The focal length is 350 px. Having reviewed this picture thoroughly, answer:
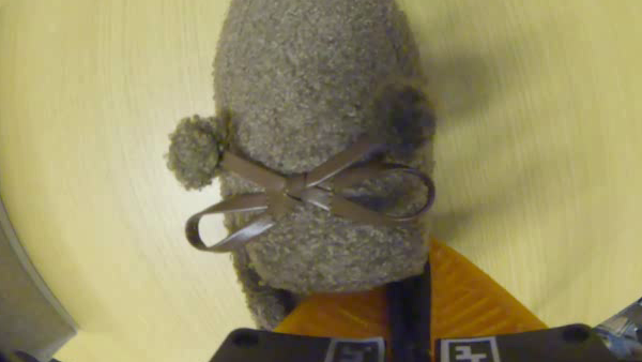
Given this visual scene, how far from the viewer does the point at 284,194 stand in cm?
9.6

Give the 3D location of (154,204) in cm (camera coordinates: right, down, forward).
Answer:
(-8.7, 1.7, 16.9)

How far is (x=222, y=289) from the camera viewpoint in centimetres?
17.4

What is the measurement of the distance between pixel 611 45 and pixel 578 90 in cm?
5.4

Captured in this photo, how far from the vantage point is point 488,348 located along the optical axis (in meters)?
0.07

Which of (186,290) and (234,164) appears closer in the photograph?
(234,164)

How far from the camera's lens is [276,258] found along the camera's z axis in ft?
0.33

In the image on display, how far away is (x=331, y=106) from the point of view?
0.318 feet

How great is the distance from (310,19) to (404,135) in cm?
5.3

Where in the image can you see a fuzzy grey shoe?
[318,111]

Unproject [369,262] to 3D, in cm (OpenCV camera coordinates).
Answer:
(1.3, 2.7, 9.8)

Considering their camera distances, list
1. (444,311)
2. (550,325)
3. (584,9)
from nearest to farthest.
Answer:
(444,311) < (584,9) < (550,325)

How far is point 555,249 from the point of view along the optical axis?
17.3 centimetres

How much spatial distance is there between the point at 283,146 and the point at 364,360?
2.63 inches

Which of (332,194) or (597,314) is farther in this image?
(597,314)

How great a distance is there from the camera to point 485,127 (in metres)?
0.16

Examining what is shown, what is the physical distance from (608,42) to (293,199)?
0.739 feet

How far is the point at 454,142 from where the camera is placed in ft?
0.54

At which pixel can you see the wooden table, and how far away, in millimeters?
[575, 36], 154 millimeters
